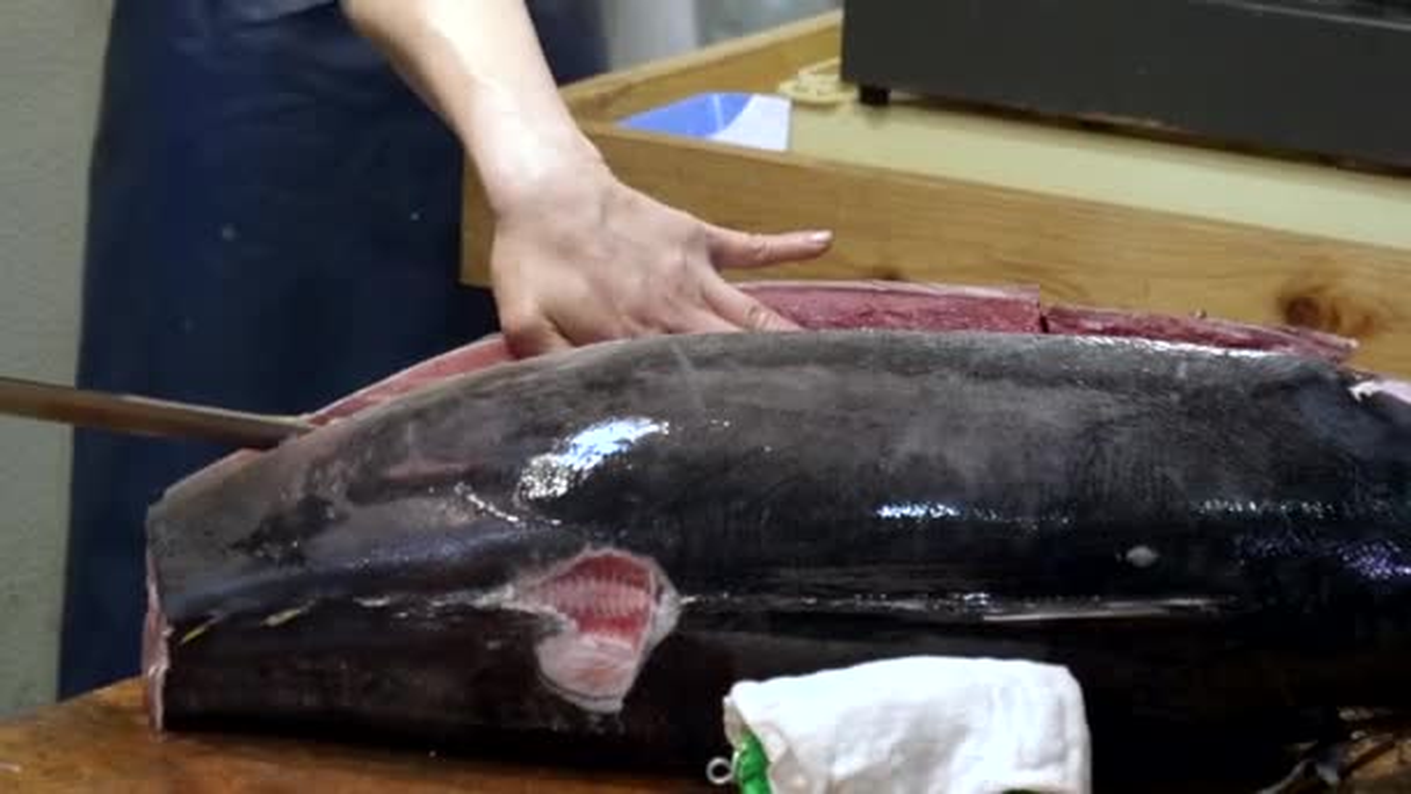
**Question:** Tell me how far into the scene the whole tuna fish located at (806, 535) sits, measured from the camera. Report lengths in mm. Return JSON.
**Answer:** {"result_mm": 1954}

